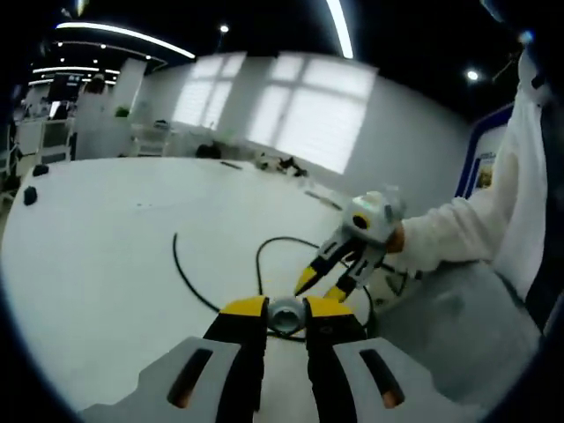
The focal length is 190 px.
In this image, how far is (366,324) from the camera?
294 mm

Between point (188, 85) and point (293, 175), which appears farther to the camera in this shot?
point (188, 85)

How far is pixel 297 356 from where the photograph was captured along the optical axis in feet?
0.667

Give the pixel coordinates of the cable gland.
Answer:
(286, 315)

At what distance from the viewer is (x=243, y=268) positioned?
0.352 meters

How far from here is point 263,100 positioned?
2.480m

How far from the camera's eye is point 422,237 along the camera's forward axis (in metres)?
0.244

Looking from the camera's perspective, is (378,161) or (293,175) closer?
(293,175)

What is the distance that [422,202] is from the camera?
1.976 meters

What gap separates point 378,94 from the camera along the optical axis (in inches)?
74.69

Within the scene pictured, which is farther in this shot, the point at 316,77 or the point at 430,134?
the point at 316,77

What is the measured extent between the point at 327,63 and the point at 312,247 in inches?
109.53

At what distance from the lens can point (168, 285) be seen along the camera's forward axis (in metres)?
0.234

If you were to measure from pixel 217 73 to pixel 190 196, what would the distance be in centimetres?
346.3

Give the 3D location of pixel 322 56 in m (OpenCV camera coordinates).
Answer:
(0.571, -2.333, 2.006)

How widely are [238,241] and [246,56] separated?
137.62 inches

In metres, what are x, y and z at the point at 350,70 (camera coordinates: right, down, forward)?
(0.925, -2.008, 1.941)

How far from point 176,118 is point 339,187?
11.770 ft
